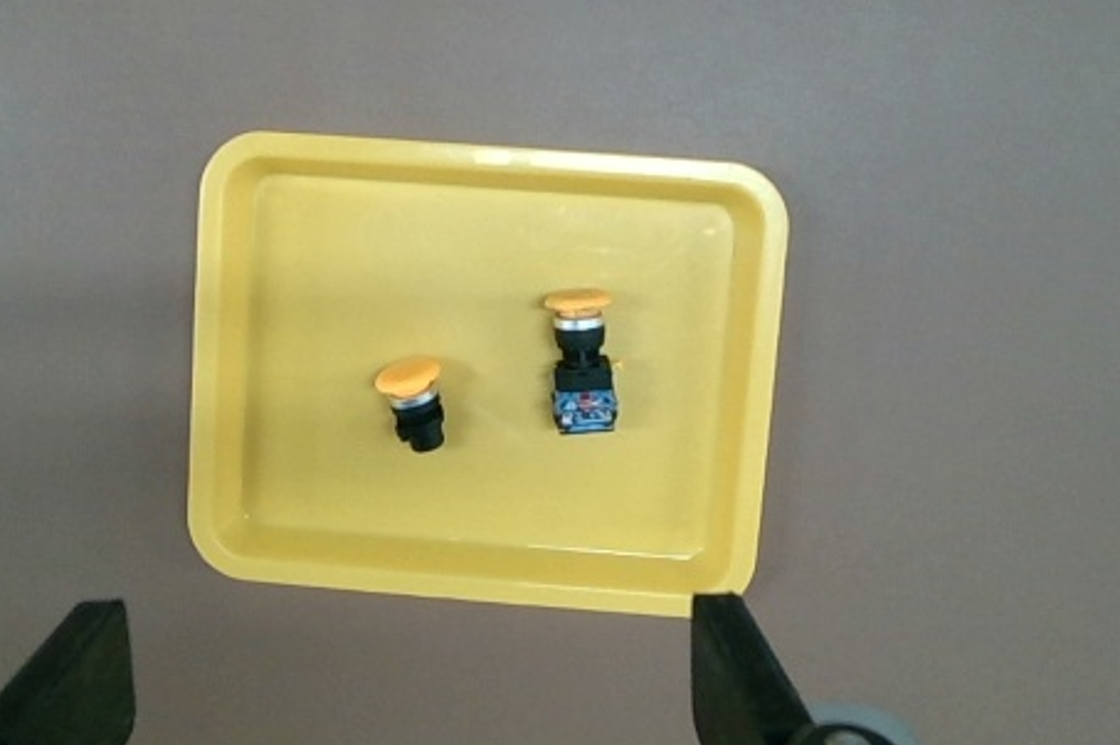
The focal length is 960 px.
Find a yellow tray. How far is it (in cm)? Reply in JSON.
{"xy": [356, 255], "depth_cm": 57.1}
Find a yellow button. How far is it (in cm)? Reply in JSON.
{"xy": [405, 378], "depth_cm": 54.6}
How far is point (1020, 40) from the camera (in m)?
0.538
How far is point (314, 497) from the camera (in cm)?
58.5
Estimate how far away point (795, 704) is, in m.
0.116
